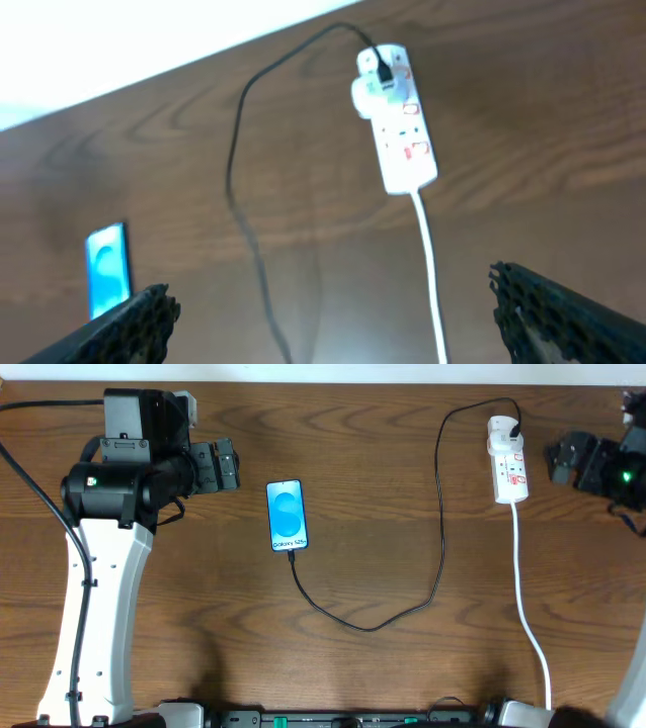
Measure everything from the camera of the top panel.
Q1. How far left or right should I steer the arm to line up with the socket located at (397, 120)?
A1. Probably 9.7cm right.

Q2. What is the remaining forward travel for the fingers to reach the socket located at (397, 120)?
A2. 34.3cm from the fingertips.

